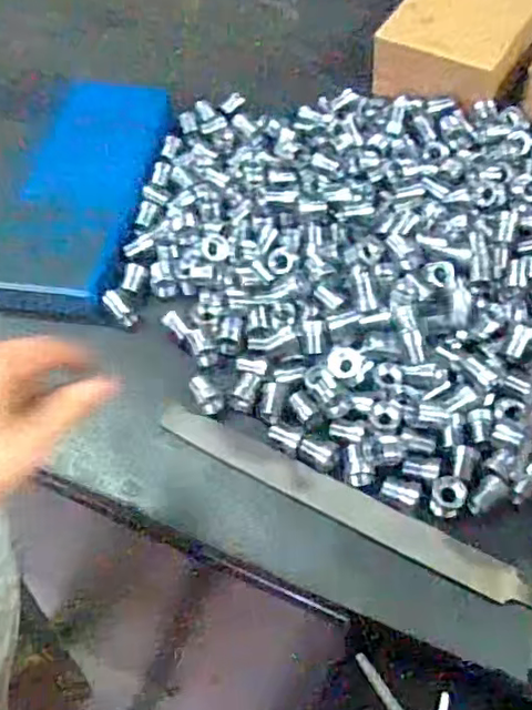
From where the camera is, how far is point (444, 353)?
0.455m

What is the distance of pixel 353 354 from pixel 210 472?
0.124 meters

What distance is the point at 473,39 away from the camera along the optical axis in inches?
24.51

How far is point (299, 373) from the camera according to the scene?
466 millimetres

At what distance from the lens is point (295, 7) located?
937 millimetres

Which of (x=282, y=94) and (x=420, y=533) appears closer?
(x=420, y=533)

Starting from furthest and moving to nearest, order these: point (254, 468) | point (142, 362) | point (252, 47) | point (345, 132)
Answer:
point (252, 47) → point (345, 132) → point (142, 362) → point (254, 468)

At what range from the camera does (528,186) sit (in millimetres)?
542

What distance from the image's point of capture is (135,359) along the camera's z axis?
0.504 m

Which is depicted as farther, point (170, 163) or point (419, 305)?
point (170, 163)

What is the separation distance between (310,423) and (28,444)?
0.181 m

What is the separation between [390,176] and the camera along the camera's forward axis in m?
0.559

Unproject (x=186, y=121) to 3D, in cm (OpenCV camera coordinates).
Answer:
(-7.1, -21.2, 64.2)

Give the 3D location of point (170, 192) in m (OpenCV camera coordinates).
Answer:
(-0.079, -0.135, 0.585)

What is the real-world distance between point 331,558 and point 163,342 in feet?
0.662

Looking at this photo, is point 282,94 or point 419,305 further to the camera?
point 282,94

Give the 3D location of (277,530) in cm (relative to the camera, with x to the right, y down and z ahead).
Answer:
(0.8, 11.7, 44.3)

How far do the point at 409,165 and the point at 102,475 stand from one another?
13.47 inches

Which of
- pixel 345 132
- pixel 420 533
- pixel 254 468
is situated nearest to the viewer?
pixel 420 533

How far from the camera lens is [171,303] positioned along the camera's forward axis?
528 mm

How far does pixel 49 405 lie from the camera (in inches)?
13.64

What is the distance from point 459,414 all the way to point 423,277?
4.20 inches

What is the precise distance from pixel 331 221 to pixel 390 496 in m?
0.238
